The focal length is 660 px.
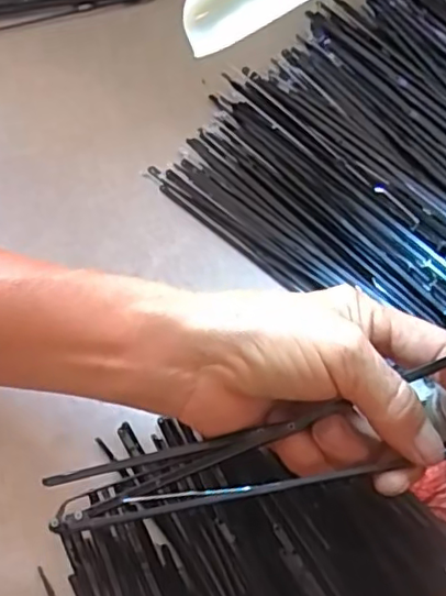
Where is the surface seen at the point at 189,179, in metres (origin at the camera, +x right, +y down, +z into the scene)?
(-0.020, -0.070, 0.393)

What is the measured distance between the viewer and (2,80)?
0.440 m

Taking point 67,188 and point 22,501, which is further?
point 67,188

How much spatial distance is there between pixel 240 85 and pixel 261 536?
0.877 feet

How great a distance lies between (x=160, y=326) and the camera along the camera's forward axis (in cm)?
23.9

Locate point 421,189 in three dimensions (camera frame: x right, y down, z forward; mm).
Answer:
(105, -57, 356)

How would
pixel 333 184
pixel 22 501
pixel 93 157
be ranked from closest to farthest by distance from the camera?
pixel 22 501 → pixel 333 184 → pixel 93 157

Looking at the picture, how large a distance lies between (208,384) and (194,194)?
0.565 ft

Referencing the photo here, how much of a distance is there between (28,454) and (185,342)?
0.128 m

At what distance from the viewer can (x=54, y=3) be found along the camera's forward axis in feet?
1.537

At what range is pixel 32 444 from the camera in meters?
0.319

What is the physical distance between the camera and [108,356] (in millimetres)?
247

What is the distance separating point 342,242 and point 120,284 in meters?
0.152

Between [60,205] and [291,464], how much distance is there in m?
0.217

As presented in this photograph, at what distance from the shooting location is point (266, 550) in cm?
27.9

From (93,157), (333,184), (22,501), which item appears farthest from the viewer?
(93,157)

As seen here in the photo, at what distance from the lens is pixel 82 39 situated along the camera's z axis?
1.516 feet

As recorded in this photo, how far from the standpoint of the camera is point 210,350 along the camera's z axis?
0.234 metres

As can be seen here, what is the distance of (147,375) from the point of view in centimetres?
24.3

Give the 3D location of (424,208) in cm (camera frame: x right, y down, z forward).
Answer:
(10.4, -4.6, 34.5)

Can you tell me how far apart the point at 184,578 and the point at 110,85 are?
1.017 ft

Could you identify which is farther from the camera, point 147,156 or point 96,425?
point 147,156
